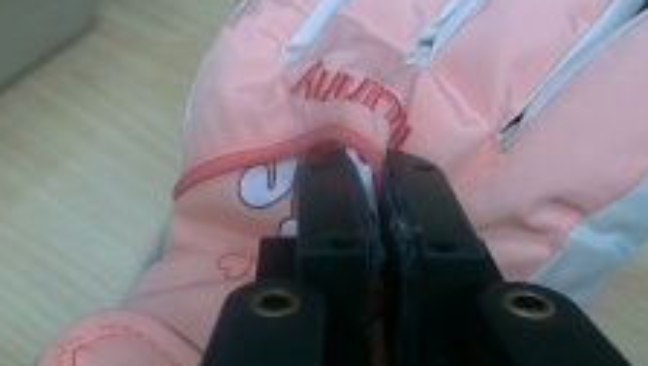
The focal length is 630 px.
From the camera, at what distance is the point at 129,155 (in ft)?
1.120

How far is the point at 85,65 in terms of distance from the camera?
378mm

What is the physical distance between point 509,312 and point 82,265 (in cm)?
26.7

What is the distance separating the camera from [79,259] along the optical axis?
0.300 metres

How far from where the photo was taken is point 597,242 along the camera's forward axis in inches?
4.88

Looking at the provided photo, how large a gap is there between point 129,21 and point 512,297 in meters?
0.385

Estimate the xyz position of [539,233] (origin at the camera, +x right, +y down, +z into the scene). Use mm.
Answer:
(41, 10, 123)

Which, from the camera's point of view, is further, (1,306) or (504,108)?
(1,306)

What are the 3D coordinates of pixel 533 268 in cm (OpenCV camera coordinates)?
(3.9, 1.6, 12.0)

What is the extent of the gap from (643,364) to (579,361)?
0.944ft

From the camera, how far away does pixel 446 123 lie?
13.5cm

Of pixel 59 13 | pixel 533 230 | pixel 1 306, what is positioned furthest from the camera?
pixel 59 13

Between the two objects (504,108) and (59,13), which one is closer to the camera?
(504,108)

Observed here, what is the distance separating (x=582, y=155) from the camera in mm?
120

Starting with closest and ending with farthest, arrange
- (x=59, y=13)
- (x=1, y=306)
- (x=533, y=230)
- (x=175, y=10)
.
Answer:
(x=533, y=230) → (x=1, y=306) → (x=59, y=13) → (x=175, y=10)

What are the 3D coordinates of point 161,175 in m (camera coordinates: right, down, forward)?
(-0.087, -0.004, 0.336)

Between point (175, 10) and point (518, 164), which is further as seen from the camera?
point (175, 10)

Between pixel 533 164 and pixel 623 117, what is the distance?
0.71 inches

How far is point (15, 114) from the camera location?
34.8cm

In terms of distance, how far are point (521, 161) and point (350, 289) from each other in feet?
0.204

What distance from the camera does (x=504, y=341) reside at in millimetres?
65

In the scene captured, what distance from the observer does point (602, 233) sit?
12.4cm

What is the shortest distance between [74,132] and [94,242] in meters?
0.074
